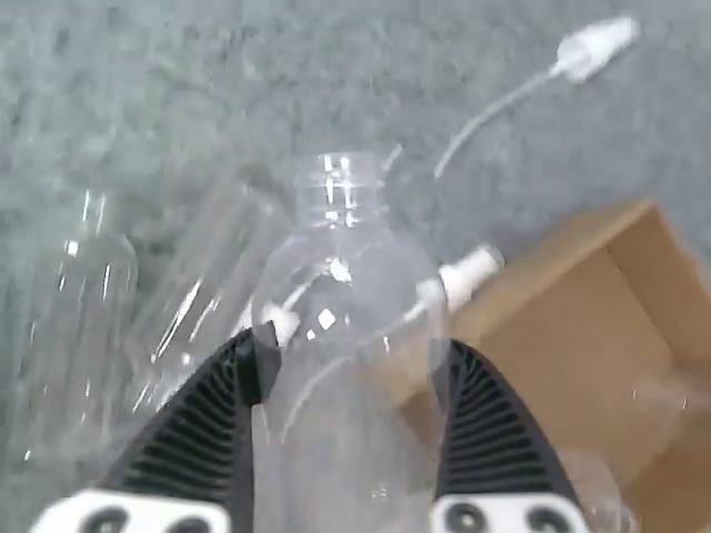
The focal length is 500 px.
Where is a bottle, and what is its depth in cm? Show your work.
Pixel: (193, 310)
Edge pixels: (134, 411), (269, 175)
Apparent size = √((269 - 134)² + (411 - 175)²) = 272 px
Actual size ≈ 13.0 cm
Distance from the camera = focal length · actual size / apparent size = 500 · 13.0 / 272 = 23.9 cm
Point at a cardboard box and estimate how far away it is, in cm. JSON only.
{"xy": [598, 315], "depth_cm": 28.1}
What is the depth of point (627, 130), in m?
0.294
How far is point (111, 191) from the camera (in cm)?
23.9
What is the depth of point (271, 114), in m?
0.255
